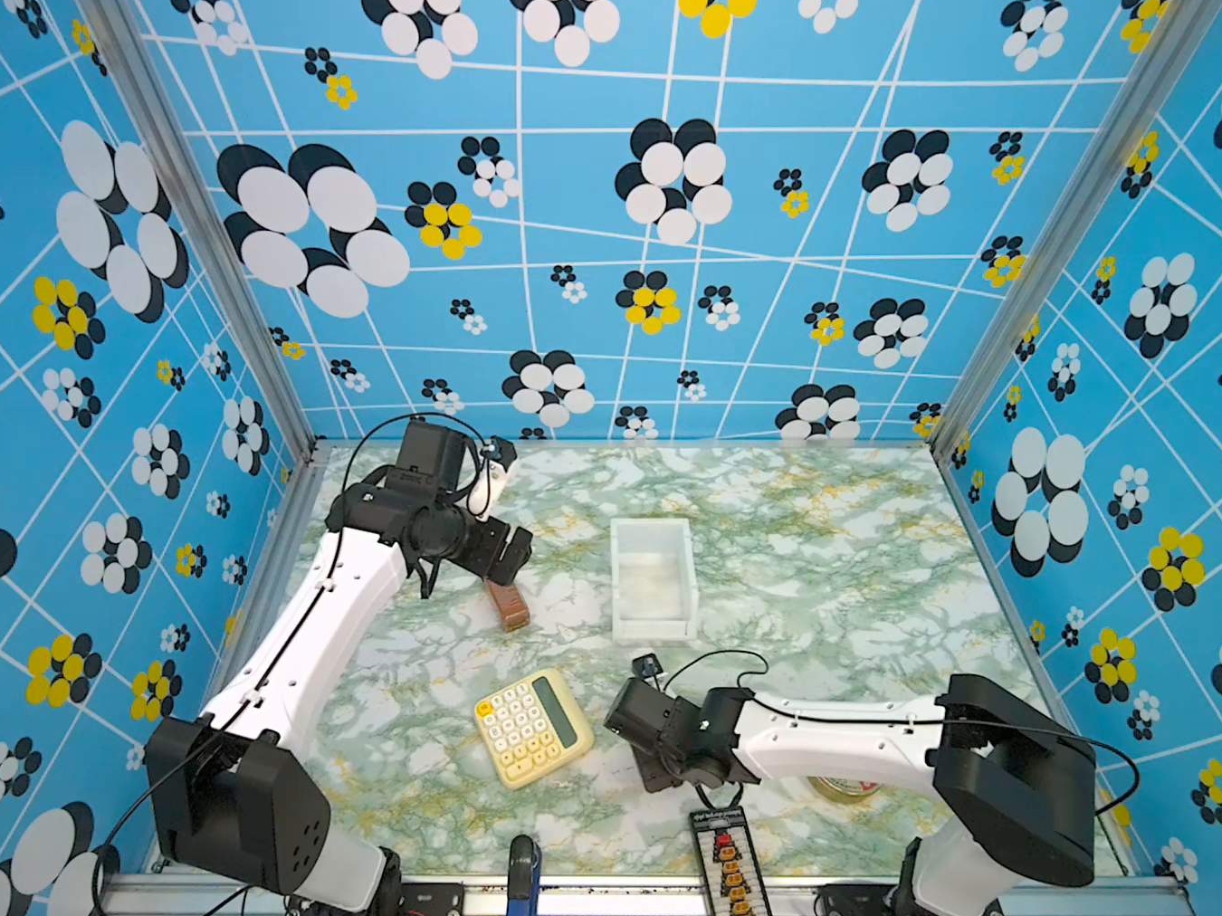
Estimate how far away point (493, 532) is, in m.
0.723
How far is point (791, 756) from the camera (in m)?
0.562
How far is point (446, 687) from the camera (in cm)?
93.7
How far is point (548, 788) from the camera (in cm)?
84.8
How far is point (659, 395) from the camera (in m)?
1.194
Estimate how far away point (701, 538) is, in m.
1.095
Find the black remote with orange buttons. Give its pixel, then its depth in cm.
(735, 885), 75.4 cm
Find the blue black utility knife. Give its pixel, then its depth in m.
(524, 853), 0.754 m
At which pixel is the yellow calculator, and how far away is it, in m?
(530, 728), 0.869 m
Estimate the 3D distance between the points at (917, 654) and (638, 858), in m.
0.491
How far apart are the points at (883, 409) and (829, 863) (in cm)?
77.3
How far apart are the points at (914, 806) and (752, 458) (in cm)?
60.5
